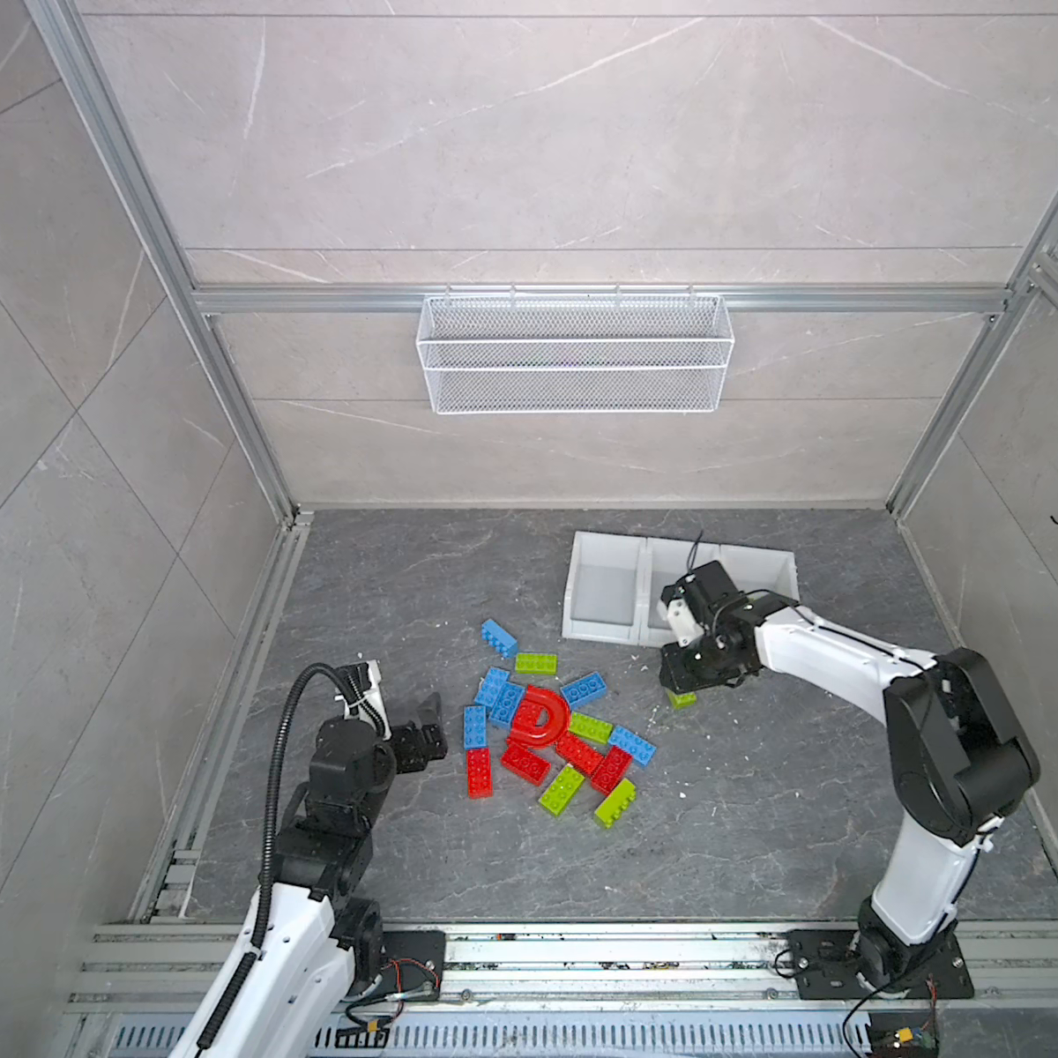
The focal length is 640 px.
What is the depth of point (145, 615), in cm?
86.3
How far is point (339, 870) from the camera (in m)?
0.578
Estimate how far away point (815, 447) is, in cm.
116.8
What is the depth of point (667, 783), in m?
0.892
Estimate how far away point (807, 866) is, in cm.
82.9
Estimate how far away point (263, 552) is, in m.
1.214
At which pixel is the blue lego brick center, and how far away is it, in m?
(586, 689), 0.965 m
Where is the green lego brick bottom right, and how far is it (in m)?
(616, 802), 0.848 m
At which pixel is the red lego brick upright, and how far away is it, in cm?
(480, 766), 88.9 cm
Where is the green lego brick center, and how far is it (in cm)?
(586, 726), 93.7 cm
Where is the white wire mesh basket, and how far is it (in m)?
(513, 339), 0.935 m
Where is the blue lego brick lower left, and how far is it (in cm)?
(473, 718), 93.5 cm
